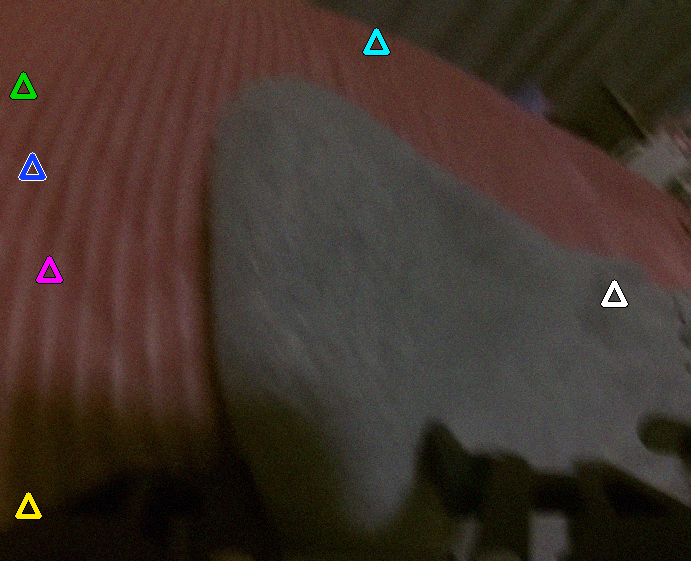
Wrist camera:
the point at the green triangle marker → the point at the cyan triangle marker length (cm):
32
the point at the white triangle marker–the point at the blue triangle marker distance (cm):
32
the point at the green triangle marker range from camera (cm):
17
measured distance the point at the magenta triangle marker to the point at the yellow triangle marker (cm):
8
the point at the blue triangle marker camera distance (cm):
15
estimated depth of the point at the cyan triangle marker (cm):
40
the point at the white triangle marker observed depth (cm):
25
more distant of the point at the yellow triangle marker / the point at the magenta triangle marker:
point at the magenta triangle marker
